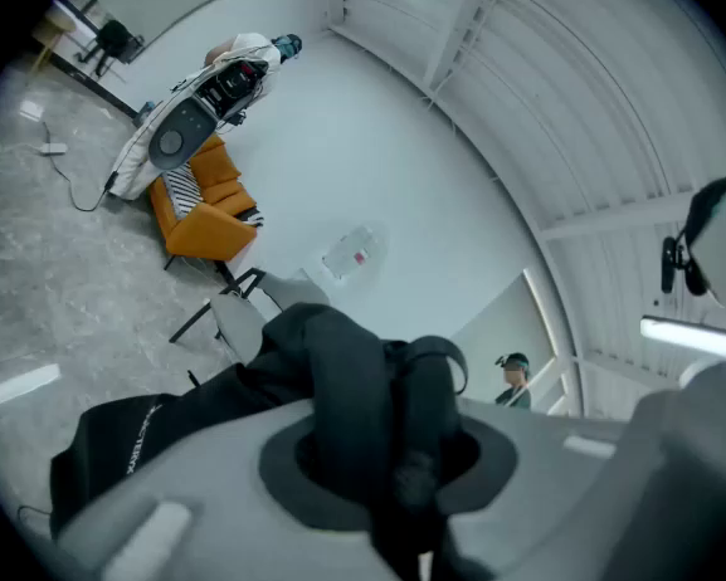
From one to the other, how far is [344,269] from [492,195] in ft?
5.879

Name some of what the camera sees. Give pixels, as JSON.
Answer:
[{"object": "strap", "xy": [438, 346]}]

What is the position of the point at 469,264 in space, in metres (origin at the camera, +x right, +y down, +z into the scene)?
(1.071, -0.266, 1.740)

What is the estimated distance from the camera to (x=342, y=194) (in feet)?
5.453

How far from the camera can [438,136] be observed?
64.56 inches

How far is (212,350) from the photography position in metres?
1.056

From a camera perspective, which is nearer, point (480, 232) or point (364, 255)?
point (364, 255)

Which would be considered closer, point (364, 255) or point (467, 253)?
point (364, 255)

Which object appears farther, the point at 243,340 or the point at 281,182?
the point at 281,182

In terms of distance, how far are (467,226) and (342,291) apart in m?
1.391

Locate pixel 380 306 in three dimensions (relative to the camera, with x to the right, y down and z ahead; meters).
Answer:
(0.163, 0.146, 1.740)

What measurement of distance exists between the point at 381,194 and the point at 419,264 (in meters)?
0.754

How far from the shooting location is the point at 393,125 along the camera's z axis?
162.3 cm

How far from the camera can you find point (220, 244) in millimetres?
1342

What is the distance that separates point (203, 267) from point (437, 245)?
221.0 centimetres

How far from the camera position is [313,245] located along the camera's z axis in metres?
1.685

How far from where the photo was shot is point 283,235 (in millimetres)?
1671

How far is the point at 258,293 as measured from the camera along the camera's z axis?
1694mm
